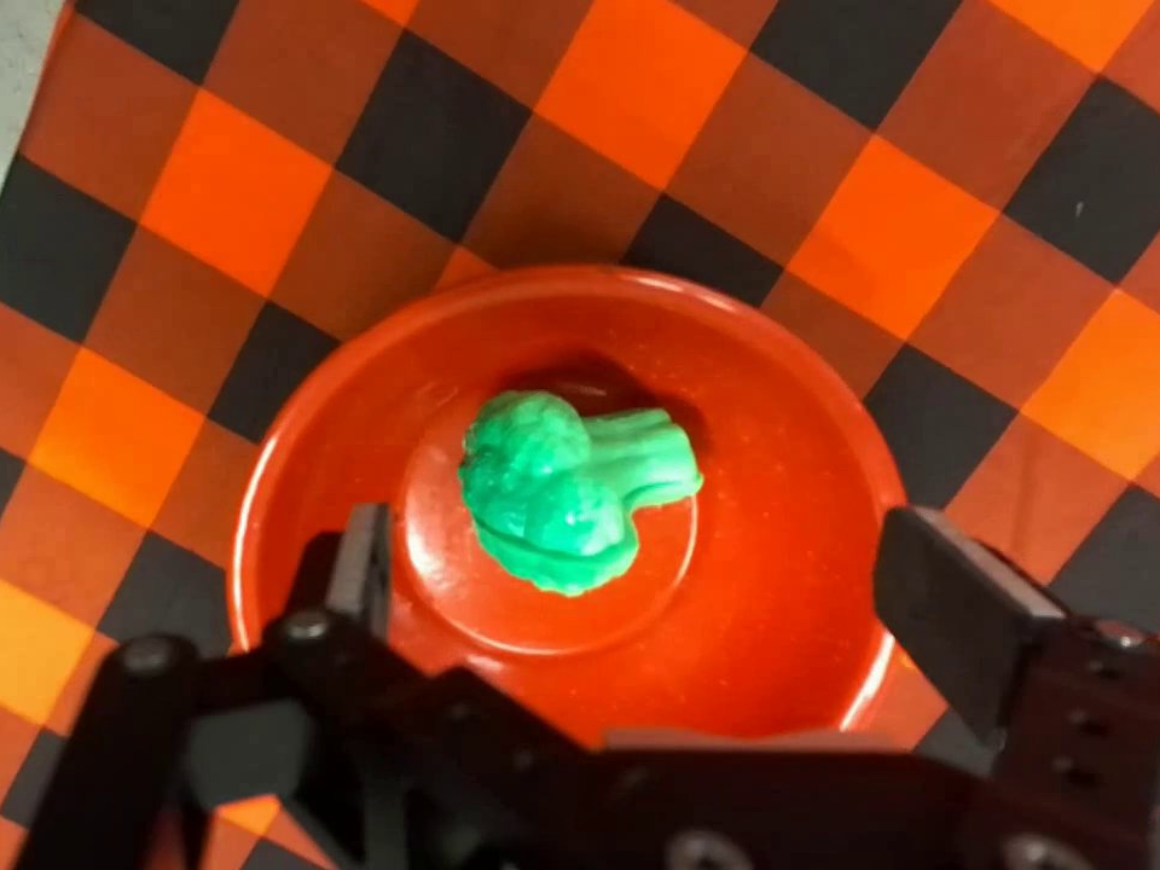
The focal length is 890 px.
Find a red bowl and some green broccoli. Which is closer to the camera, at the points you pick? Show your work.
Red bowl: pixel (728, 644), depth: about 24.8 cm
Green broccoli: pixel (561, 473), depth: about 21.0 cm
Depths: 21.0 < 24.8
Closer to the camera: green broccoli
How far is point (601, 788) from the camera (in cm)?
8.1
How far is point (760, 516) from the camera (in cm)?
24.0
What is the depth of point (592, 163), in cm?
24.1
